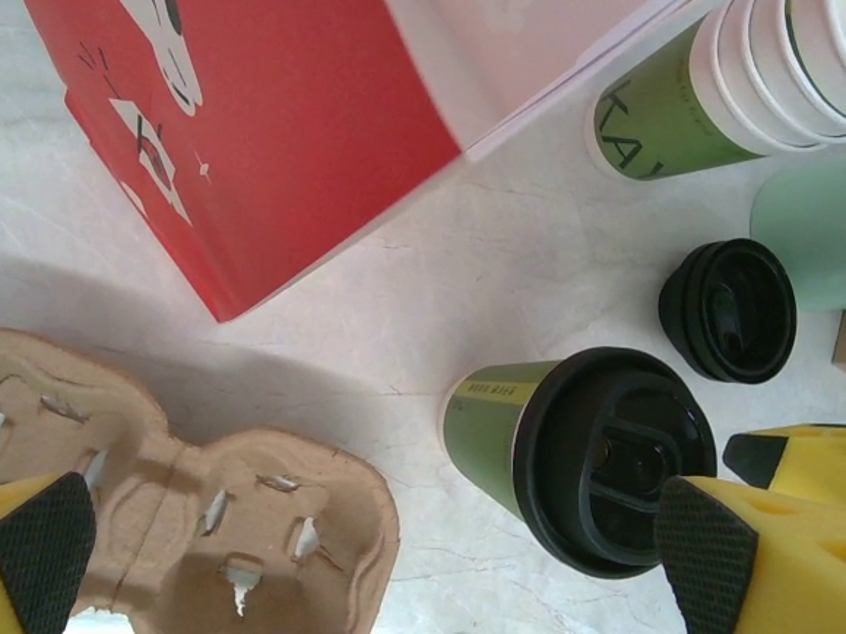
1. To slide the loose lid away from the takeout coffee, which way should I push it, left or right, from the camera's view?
Right
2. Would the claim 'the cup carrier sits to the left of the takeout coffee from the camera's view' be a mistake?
No
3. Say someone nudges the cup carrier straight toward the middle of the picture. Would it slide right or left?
Right
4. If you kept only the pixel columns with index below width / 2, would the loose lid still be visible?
No
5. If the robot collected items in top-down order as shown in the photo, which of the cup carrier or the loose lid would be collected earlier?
The loose lid
